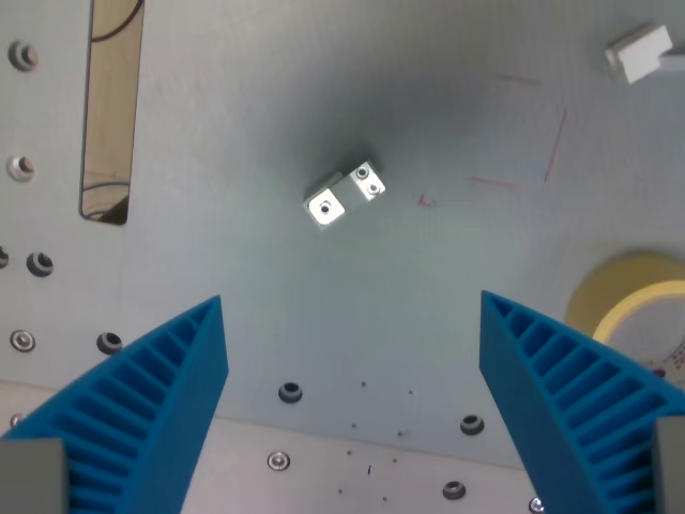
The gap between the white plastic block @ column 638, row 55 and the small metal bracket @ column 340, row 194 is 15.3 cm.
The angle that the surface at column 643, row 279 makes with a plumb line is 3°.
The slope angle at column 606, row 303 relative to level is 89°.
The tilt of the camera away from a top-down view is 20°.
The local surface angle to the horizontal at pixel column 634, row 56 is 3°.
